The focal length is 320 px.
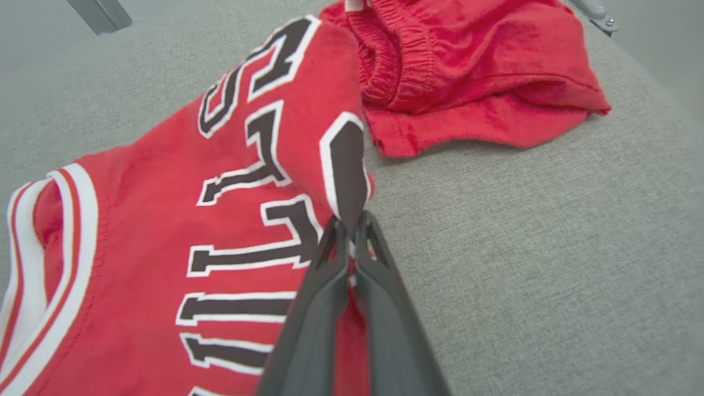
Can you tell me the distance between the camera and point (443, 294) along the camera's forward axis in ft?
0.530

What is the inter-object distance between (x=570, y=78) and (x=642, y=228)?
0.090m

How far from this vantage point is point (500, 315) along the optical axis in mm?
156

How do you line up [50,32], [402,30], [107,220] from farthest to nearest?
[50,32] → [402,30] → [107,220]

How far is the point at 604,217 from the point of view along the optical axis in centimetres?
17.3

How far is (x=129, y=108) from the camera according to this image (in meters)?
0.231

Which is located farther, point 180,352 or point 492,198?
point 492,198

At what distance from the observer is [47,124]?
0.234 metres

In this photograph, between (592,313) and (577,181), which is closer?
(592,313)

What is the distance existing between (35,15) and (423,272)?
76.1 centimetres

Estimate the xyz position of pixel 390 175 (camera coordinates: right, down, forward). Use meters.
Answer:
(0.023, -0.013, 0.190)

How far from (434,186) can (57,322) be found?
203 mm

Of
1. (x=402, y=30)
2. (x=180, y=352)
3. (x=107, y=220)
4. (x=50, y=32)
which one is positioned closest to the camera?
(x=180, y=352)

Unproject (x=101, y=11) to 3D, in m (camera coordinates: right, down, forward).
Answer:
(-0.450, -0.336, 0.525)

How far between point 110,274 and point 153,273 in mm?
24

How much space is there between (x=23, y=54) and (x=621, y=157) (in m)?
0.884

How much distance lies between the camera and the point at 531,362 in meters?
0.148

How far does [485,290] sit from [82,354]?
191mm

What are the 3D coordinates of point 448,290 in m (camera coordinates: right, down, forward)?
(0.049, 0.047, 0.162)

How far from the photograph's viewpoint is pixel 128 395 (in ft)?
0.412

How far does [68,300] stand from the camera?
0.142 metres

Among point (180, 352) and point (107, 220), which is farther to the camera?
point (107, 220)

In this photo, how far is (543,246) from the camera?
168 millimetres
